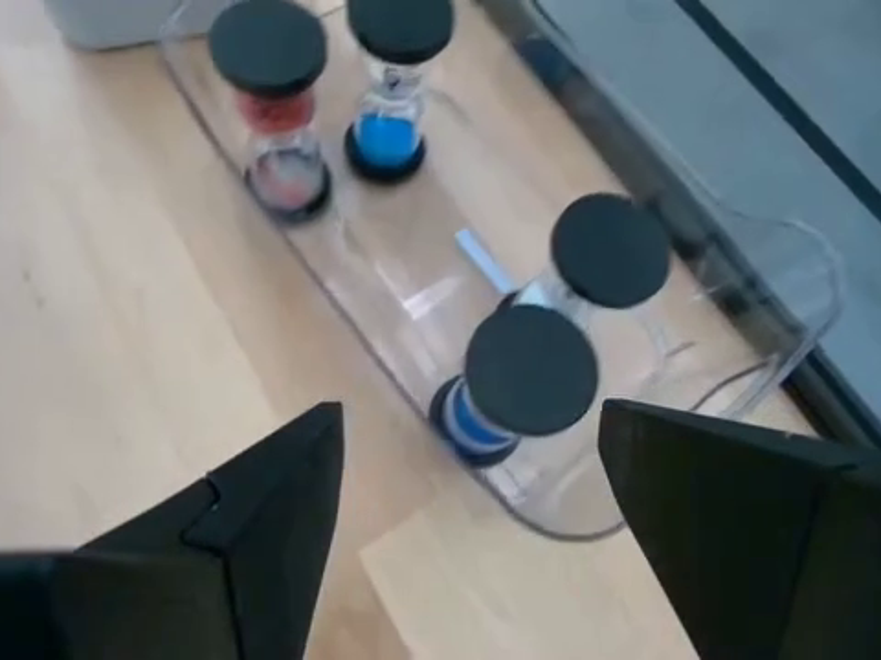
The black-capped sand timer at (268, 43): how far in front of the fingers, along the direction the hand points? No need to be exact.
approx. 6 inches
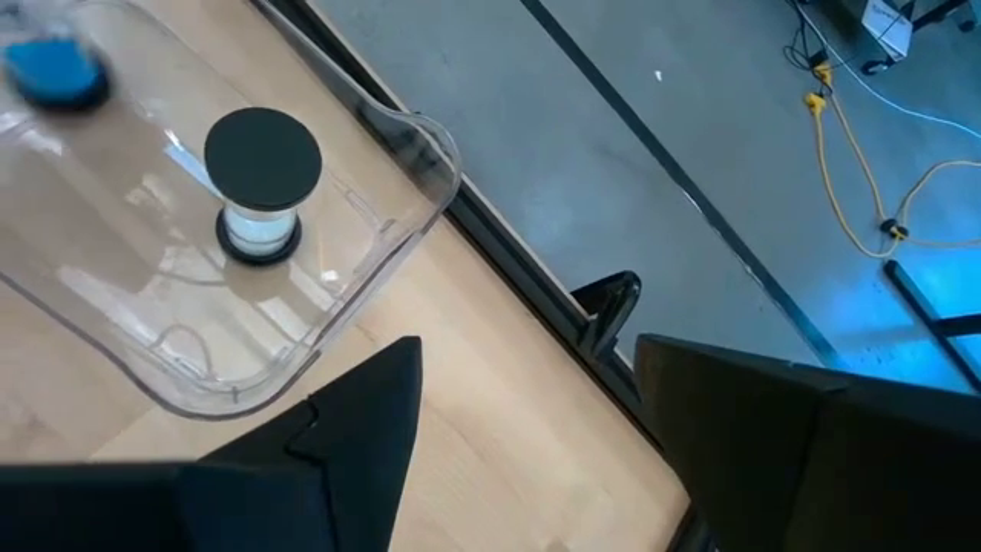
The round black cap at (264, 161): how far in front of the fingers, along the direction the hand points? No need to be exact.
approx. 5 inches
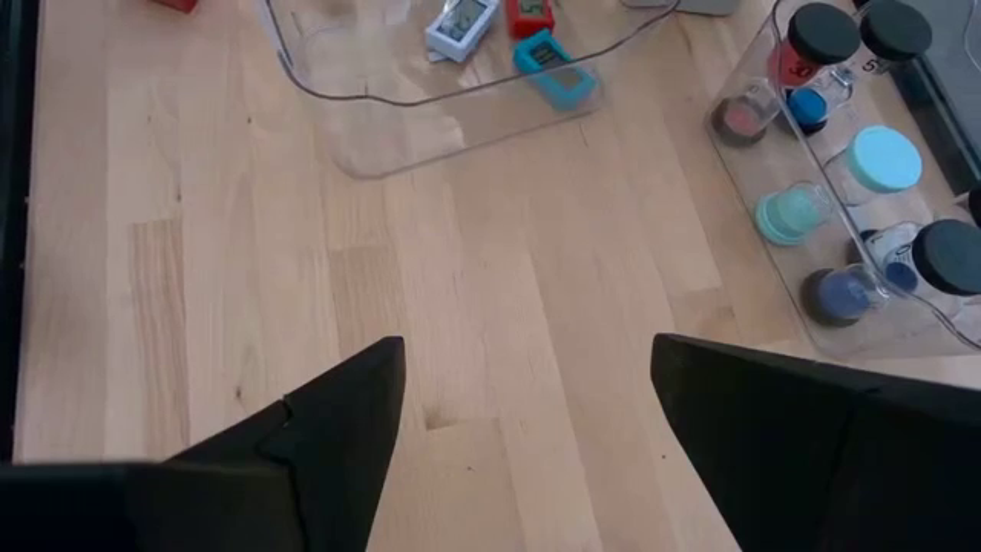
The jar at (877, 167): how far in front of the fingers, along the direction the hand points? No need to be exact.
approx. 8 inches
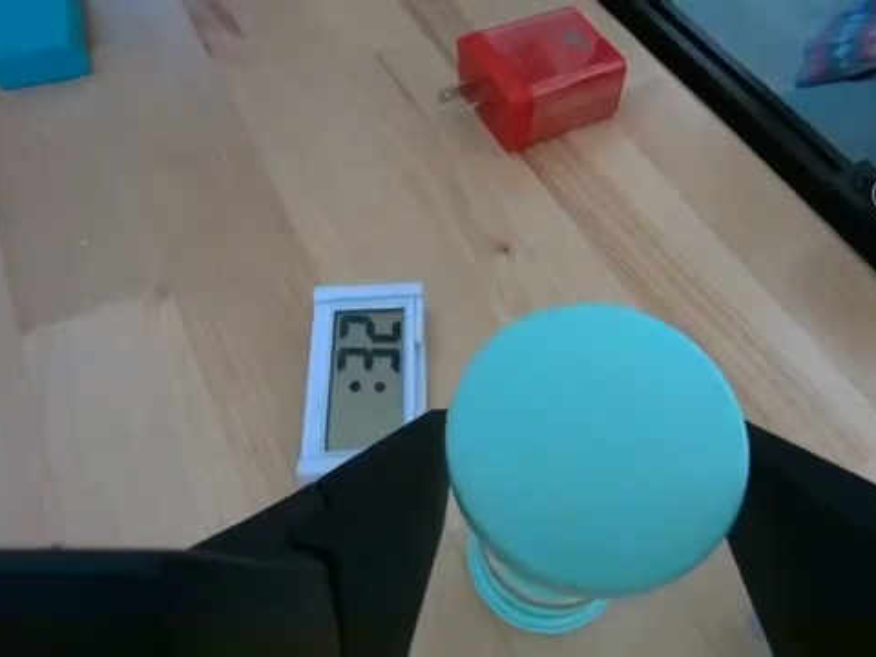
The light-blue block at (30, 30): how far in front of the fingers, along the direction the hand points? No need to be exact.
approx. 7 inches
